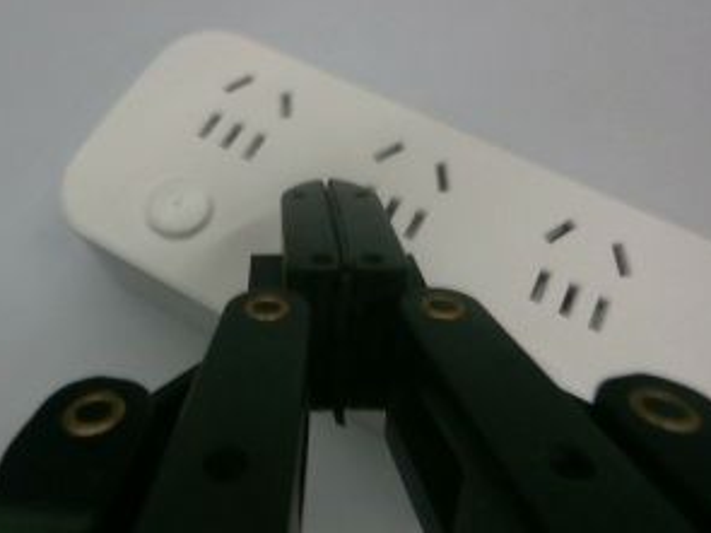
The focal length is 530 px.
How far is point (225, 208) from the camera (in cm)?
11.5
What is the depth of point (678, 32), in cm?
17.2
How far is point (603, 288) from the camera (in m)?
0.110
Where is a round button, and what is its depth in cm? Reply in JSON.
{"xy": [181, 206], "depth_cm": 11.4}
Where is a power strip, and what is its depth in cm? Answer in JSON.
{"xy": [620, 297], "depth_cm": 10.9}
